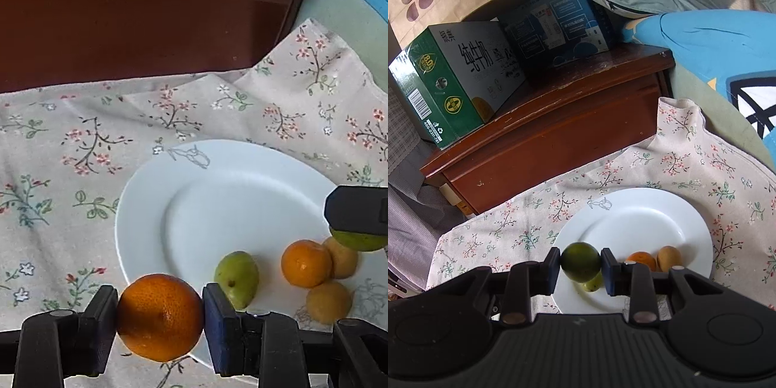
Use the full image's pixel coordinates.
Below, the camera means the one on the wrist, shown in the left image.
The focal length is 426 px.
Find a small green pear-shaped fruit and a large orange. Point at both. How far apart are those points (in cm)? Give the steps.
Small green pear-shaped fruit: at (236, 278), depth ≈ 23.8 cm
Large orange: at (159, 318), depth ≈ 13.5 cm
Difference in the image plane ≈ 4.4 cm
Depth difference = 23.8 - 13.5 = 10.3 cm
Total distance = sqrt(difference in the image plane^2 + depth difference^2) = sqrt(4.4^2 + 10.3^2) = 11.2 cm
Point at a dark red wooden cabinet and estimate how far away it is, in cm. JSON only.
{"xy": [48, 26], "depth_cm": 31.3}
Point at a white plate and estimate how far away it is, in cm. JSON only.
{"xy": [241, 198], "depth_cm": 32.1}
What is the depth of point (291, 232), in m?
0.309
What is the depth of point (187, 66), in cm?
41.1
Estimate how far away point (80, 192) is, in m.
0.296
